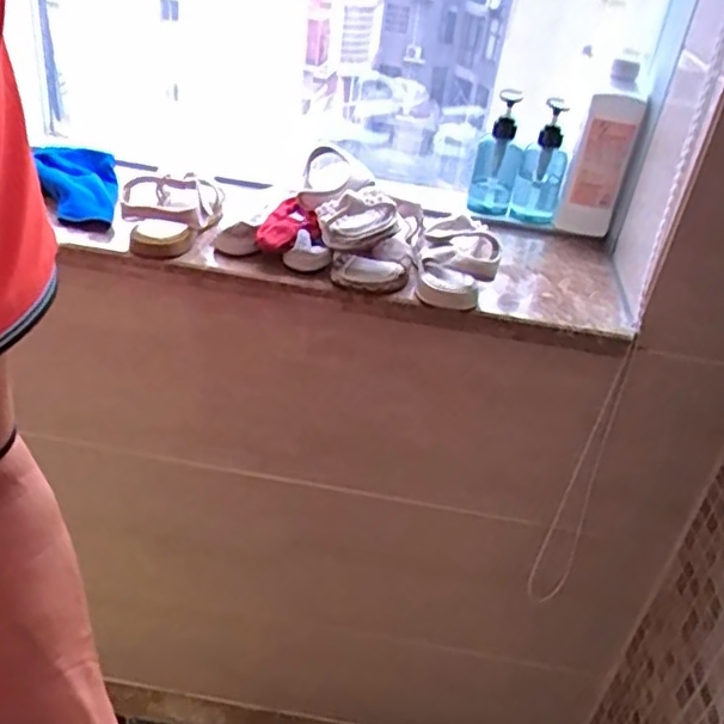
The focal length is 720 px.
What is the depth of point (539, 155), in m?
0.845
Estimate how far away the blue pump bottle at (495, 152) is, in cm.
89.4
